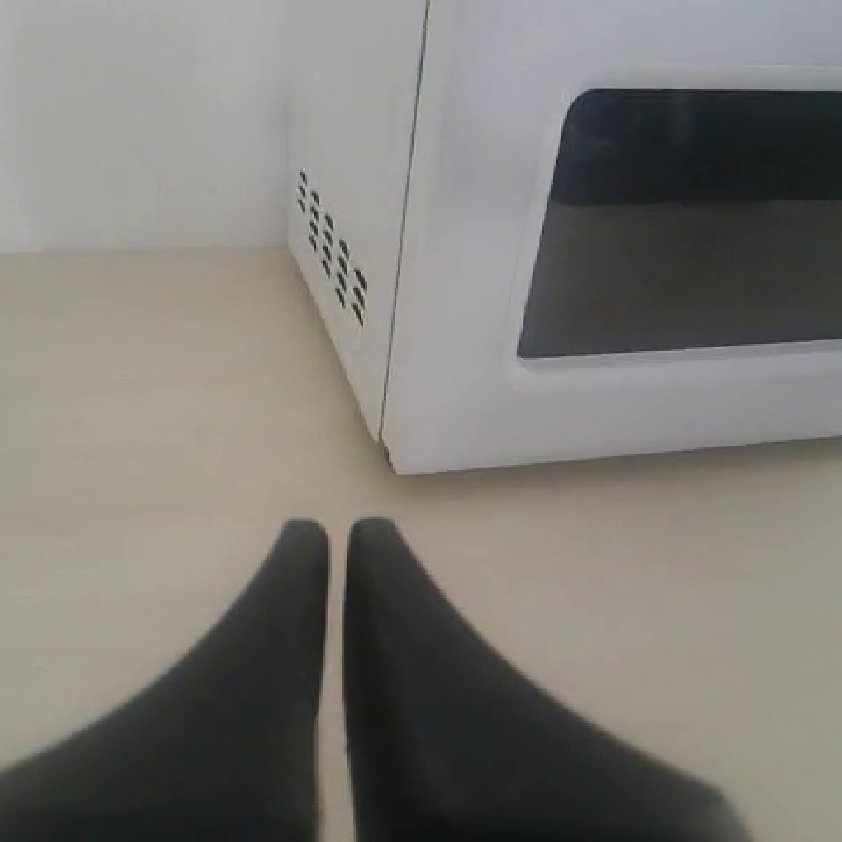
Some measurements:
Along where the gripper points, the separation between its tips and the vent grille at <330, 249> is 16.3 in.
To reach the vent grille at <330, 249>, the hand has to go left.
